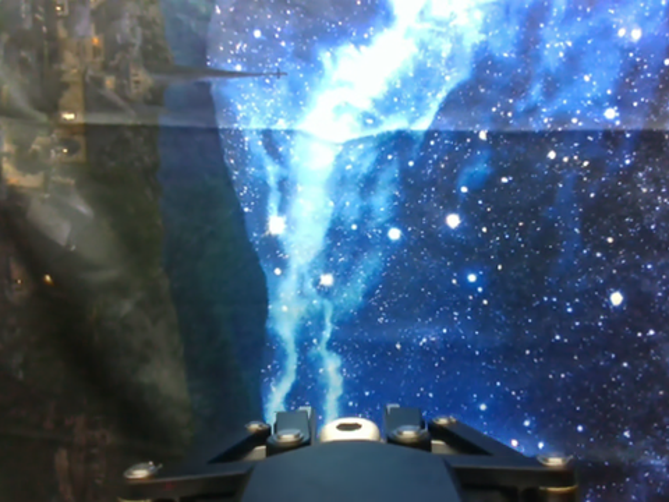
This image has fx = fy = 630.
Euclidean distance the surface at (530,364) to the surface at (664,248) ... 11.9 cm
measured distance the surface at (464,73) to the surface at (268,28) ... 13.8 cm
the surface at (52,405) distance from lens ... 47.2 cm
